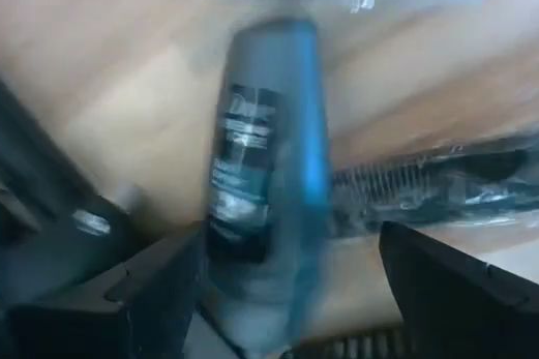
(1) In the camera image, which side of the packed black comb at column 453, row 180 is the gripper on: left or right?
Solution: left
(2) Is the dark teal bottle at column 267, row 166 over to the right of my hand?
Solution: no
(3) Should the gripper go down or up in the frame to narrow its gap to the packed black comb at column 453, row 180?
Solution: up
